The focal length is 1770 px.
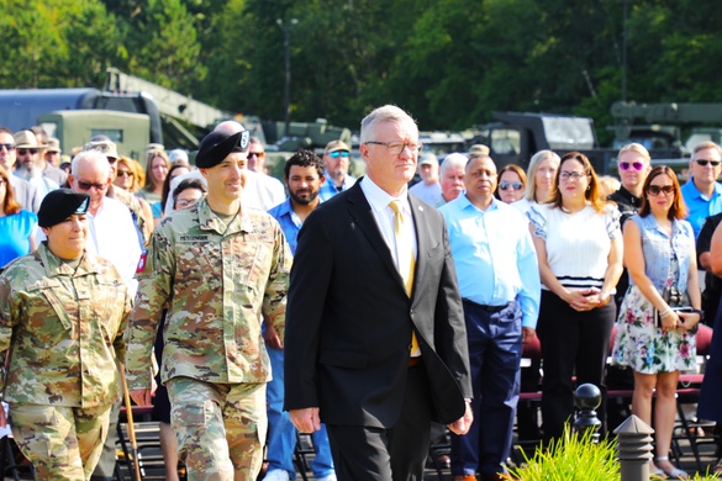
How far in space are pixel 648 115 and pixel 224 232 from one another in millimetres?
32856

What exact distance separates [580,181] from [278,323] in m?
4.33

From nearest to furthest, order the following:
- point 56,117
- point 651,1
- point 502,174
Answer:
point 502,174 < point 56,117 < point 651,1

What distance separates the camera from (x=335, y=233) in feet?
20.6

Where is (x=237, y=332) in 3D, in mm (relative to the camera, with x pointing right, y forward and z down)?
(-496, 7134, 370)

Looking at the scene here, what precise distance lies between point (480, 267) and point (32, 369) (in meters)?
3.92

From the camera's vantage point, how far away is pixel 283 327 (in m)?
7.31

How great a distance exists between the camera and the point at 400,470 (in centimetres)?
632

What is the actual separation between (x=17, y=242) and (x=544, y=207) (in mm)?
3409

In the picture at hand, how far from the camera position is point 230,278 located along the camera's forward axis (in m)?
7.20

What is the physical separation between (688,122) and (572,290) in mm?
29254

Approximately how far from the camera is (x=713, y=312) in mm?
12629

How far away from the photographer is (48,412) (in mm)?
7460

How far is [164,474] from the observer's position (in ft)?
36.3

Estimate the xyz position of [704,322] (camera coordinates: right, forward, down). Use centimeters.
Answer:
(249, 1279, 60)

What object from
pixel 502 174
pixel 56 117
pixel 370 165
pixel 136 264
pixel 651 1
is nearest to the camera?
pixel 370 165

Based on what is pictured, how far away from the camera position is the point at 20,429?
7.47 m

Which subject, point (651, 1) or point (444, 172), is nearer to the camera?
point (444, 172)

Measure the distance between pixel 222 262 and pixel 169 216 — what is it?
297mm

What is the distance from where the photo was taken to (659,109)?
39055 millimetres

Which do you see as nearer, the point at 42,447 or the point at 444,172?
the point at 42,447

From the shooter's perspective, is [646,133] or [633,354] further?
[646,133]

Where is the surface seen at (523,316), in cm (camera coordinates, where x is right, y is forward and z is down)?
(103, 1111, 48)
